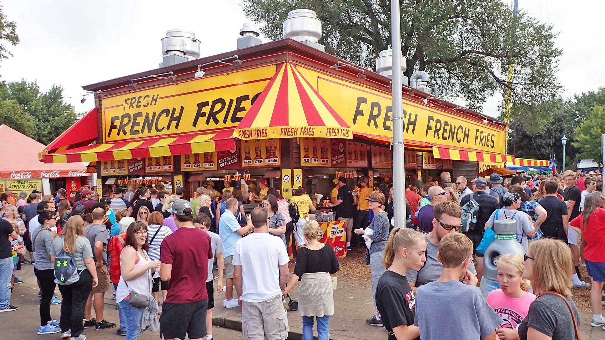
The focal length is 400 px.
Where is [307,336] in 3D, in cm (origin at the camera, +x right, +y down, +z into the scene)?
(5, 188, 452)

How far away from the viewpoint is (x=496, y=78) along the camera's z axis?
24547mm

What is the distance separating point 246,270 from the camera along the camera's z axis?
14.1 ft

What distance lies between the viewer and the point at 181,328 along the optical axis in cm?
407

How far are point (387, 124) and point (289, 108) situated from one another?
14.8 feet

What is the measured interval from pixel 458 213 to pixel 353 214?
7.62m

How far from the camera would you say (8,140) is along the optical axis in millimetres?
18578

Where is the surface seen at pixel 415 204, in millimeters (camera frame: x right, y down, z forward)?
(2602, 804, 9227)

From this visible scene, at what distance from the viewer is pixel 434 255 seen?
3.54m

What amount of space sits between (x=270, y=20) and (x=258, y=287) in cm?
2259

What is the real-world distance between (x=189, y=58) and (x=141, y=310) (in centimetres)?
1001

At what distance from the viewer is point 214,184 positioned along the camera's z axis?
11656 millimetres

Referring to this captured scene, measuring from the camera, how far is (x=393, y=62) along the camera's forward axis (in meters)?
7.67

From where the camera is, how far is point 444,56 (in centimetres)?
2191

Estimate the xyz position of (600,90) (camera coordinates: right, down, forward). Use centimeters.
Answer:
(3921, -1044, 5284)

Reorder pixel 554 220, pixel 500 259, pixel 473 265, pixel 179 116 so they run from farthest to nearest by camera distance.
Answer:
pixel 179 116
pixel 554 220
pixel 473 265
pixel 500 259

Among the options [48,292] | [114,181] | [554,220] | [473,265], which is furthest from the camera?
[114,181]

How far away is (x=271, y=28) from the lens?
78.9 ft

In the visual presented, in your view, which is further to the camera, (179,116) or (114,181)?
(114,181)

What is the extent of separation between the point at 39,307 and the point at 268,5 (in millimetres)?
20830

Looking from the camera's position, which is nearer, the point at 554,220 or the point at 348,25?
the point at 554,220

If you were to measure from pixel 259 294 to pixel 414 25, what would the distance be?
65.1ft
